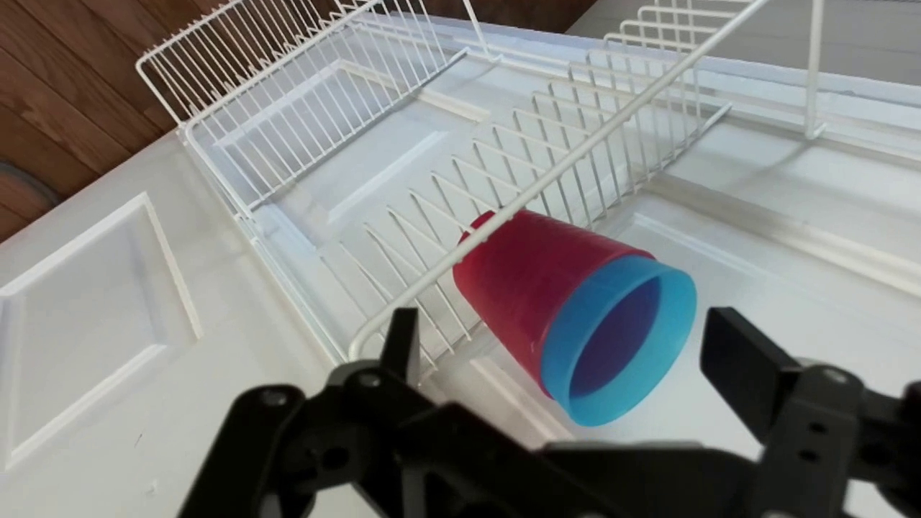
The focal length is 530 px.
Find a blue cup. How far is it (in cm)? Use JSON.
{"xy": [583, 324], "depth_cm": 19.6}
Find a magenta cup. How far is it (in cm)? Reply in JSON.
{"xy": [532, 267], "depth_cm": 22.1}
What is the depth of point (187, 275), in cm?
50.7
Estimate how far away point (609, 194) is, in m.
0.355
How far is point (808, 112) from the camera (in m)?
0.304
